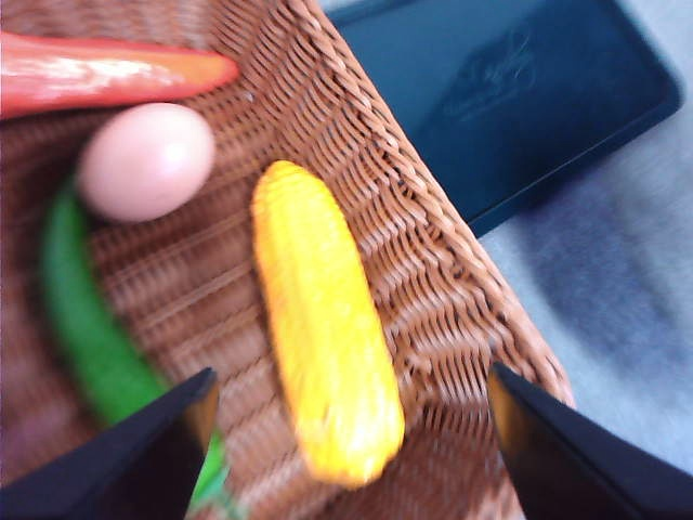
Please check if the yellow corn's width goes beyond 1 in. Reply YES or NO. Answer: YES
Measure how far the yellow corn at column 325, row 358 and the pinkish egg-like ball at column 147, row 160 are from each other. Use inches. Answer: 4.4 in
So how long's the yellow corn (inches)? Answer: 5.7 in
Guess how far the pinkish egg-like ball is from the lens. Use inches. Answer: 8.3 in
